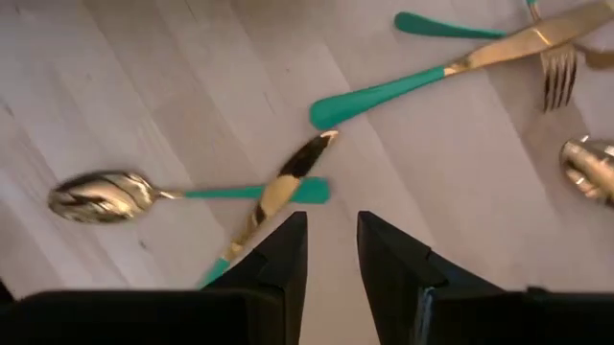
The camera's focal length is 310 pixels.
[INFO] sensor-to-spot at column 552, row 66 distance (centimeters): 22.1
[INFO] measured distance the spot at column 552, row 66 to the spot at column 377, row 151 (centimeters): 13.7
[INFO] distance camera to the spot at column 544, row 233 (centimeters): 24.5
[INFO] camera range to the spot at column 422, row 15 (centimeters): 22.5
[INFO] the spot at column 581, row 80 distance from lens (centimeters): 22.9
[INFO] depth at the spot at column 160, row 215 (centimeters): 25.0
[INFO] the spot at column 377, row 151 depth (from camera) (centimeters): 23.9
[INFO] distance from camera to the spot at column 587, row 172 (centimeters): 23.1
